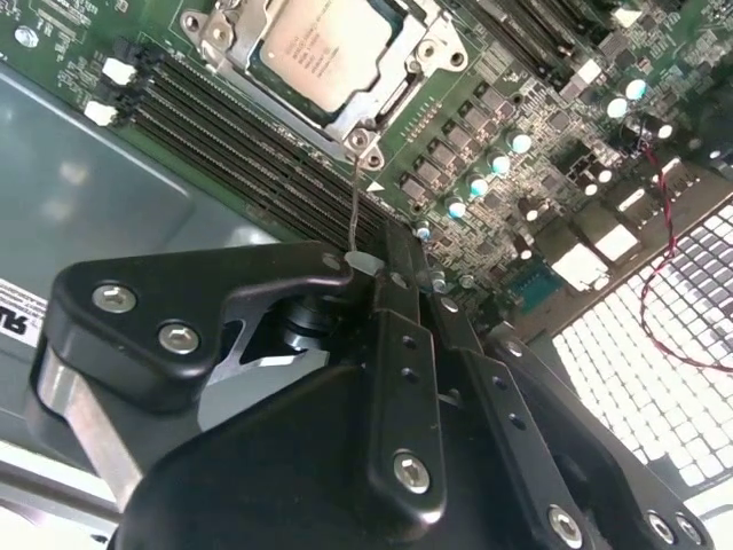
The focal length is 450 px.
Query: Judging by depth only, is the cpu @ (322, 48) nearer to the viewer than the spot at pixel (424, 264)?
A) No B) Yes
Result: A)
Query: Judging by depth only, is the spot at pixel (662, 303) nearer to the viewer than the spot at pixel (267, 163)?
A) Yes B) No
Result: A)
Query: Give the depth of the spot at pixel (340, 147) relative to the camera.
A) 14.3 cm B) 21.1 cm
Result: B)
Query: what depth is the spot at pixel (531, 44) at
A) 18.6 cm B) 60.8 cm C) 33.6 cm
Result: A)
